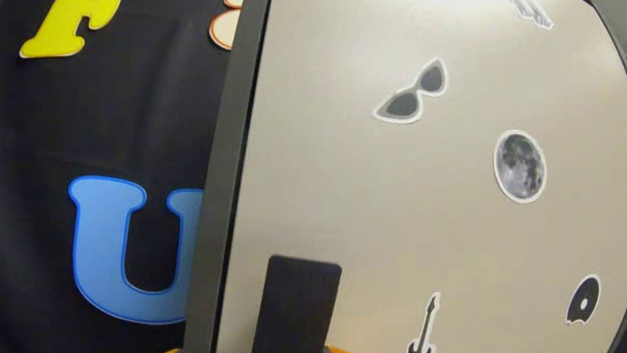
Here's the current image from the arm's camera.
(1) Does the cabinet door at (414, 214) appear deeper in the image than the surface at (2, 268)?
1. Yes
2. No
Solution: 2
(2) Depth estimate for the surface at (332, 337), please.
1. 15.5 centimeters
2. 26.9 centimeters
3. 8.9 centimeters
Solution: 1
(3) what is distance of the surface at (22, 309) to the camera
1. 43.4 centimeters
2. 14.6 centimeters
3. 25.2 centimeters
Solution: 1
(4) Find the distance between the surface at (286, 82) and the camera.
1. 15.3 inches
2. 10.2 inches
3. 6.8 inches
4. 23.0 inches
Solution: 3
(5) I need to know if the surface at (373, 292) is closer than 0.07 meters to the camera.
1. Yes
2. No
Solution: 2
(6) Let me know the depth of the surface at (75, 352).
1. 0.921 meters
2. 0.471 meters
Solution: 2
